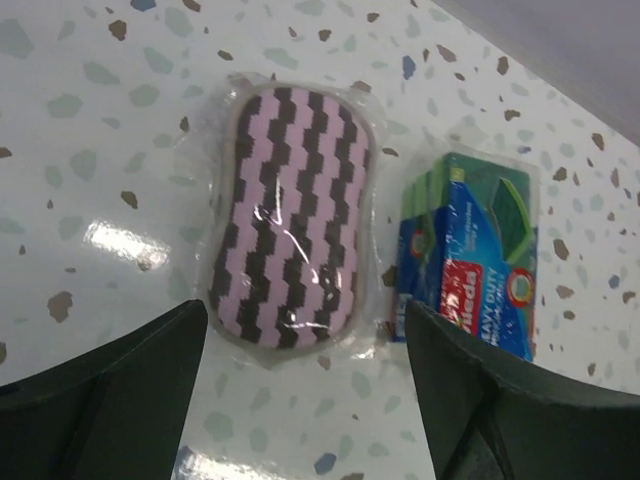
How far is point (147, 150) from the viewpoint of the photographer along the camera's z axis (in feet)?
0.828

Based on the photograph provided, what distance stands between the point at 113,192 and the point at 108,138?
0.113 feet

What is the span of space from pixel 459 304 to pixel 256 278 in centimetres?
12.1

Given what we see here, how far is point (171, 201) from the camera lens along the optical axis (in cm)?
25.3

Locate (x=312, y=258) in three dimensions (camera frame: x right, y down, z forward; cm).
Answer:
(-0.4, 1.0, 21.7)

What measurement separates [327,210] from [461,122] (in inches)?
7.14

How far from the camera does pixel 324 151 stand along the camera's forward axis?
22.7 cm

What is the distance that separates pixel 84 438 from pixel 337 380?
0.701 feet

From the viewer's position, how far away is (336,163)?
229 millimetres

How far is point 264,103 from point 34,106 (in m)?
0.139

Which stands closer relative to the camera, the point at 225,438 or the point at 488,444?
the point at 488,444

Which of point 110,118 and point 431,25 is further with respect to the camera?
point 431,25

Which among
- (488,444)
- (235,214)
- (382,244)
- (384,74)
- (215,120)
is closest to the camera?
(488,444)

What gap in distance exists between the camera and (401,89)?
321mm

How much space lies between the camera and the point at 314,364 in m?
0.266

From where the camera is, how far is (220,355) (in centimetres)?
24.9

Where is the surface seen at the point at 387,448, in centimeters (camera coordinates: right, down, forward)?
(4.7, 14.5, 27.4)

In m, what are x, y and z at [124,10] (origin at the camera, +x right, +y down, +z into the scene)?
(-0.127, -0.149, 0.260)

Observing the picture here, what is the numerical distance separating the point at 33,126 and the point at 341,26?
8.83 inches

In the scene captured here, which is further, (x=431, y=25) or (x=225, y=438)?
(x=431, y=25)

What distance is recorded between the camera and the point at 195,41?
0.272 metres

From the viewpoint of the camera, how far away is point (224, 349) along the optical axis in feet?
0.820

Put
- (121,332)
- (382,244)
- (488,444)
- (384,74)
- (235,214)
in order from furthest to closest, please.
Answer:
1. (384,74)
2. (382,244)
3. (121,332)
4. (235,214)
5. (488,444)
